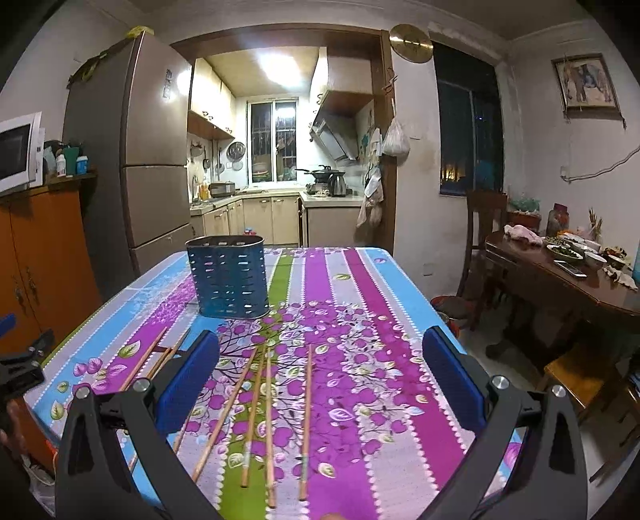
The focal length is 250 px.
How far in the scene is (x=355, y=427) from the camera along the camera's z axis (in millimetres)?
226

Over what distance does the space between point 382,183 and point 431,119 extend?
62.5cm

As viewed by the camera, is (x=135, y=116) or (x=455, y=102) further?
(x=455, y=102)

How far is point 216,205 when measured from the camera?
79.36 inches

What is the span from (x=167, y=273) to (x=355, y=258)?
57.6 cm

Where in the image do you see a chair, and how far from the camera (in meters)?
(482,224), 1.649 meters

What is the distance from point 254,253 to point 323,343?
186 millimetres

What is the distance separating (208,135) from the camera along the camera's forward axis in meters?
2.597

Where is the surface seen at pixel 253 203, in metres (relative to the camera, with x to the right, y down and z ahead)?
(-0.909, -0.826, 3.131)

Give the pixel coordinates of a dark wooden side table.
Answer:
[560, 280]

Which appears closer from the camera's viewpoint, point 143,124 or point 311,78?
point 143,124

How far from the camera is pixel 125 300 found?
0.473m

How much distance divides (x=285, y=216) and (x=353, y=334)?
2969mm

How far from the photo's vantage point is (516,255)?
75.7 cm

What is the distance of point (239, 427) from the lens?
22.1 centimetres

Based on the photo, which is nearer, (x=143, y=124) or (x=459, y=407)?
(x=459, y=407)

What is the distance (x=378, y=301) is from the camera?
0.493 meters

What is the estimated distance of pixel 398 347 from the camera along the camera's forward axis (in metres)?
0.358

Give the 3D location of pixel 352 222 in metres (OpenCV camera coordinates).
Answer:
(0.238, -0.325, 1.868)
